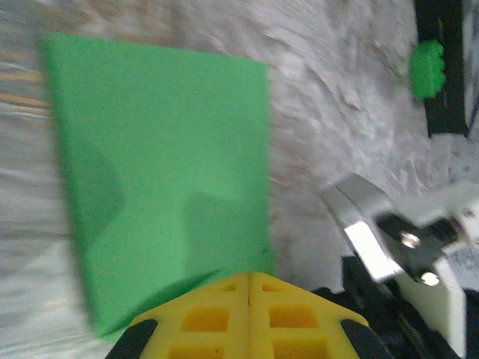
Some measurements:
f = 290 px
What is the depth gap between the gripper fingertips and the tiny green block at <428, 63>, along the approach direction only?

~10.0in

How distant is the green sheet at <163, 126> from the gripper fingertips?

~2.7in

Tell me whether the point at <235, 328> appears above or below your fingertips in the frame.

below

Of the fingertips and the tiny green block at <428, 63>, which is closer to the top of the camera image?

the tiny green block at <428, 63>

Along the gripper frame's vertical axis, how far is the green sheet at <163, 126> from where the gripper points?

up by 1.6in

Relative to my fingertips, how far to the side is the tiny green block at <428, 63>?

right by 7.3in

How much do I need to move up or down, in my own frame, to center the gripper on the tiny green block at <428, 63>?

up by 2.0in

